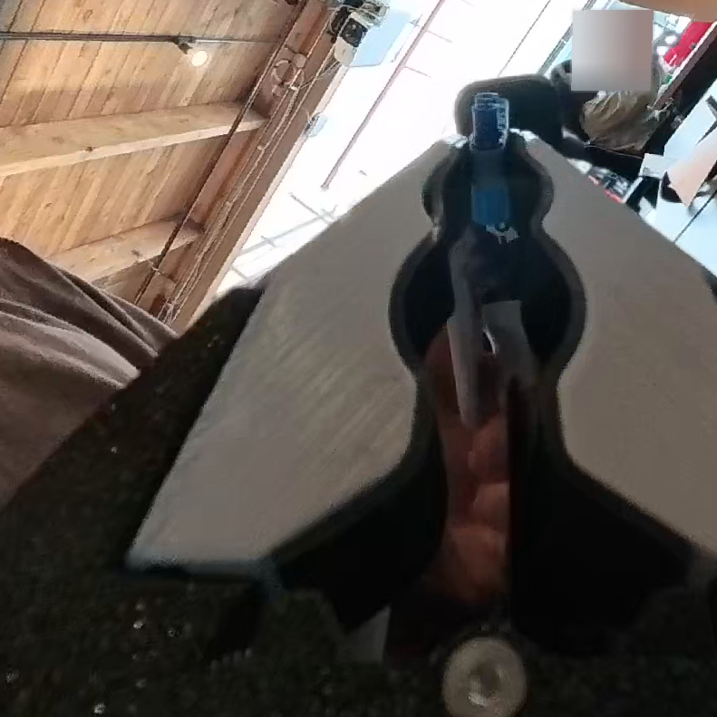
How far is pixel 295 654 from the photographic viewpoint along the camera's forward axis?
64 millimetres

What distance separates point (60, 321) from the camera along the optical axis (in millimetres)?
432

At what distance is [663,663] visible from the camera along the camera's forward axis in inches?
2.18

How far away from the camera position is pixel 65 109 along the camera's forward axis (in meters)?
4.55

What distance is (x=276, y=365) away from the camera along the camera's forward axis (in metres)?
0.09

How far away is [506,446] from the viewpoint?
0.957 ft

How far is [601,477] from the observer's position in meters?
0.07

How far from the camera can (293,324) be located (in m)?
0.09
